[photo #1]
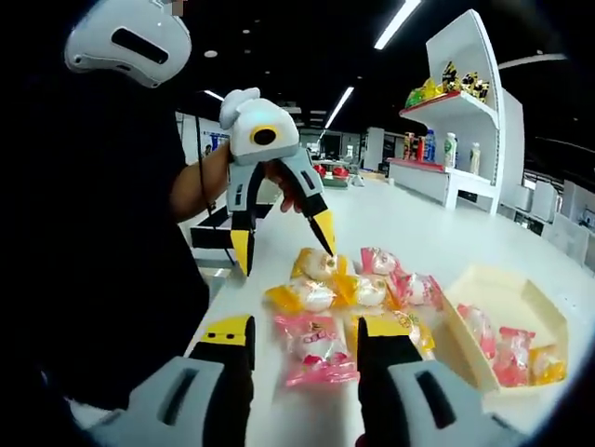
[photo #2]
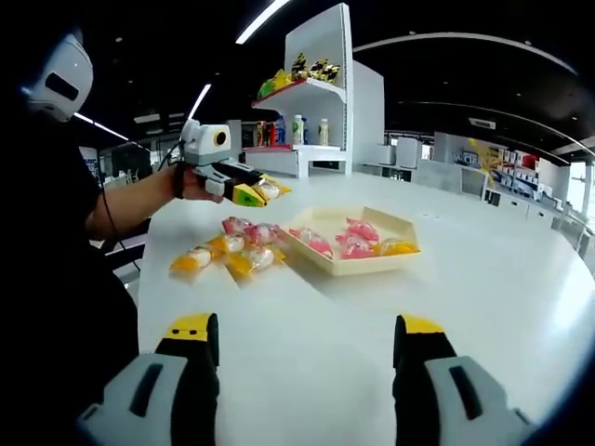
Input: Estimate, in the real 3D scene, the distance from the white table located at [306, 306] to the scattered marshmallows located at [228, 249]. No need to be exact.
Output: 5 inches
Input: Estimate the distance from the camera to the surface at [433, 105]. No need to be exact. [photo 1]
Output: 29 inches
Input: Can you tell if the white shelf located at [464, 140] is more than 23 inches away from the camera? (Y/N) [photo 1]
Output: Y
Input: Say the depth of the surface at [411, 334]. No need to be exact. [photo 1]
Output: 5 inches
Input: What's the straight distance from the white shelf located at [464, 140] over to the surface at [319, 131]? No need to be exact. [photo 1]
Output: 213 inches
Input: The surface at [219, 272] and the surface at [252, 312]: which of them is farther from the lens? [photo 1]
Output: The surface at [219, 272]
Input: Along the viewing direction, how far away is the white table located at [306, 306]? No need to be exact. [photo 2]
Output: 7 inches
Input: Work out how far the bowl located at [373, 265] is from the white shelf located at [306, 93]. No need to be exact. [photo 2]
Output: 43 inches
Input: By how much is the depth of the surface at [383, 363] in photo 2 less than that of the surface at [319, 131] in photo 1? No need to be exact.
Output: 215 inches
